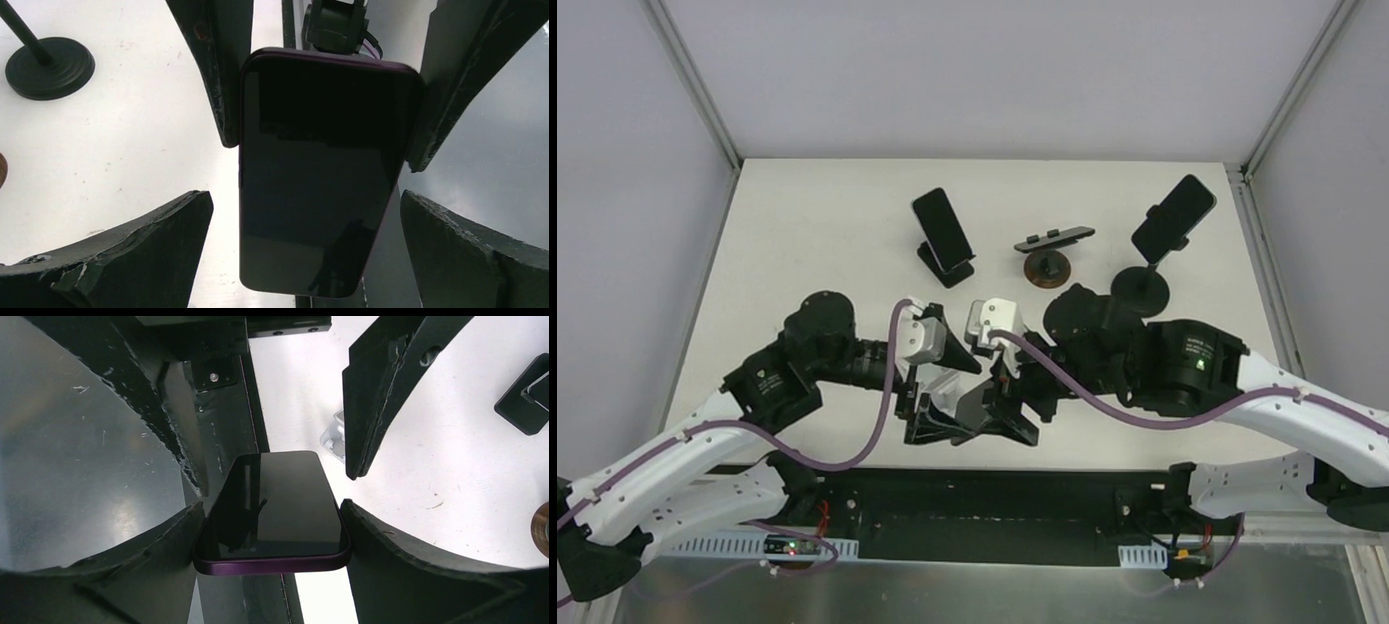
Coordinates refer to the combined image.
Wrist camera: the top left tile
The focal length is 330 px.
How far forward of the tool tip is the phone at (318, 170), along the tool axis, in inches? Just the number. 0.3
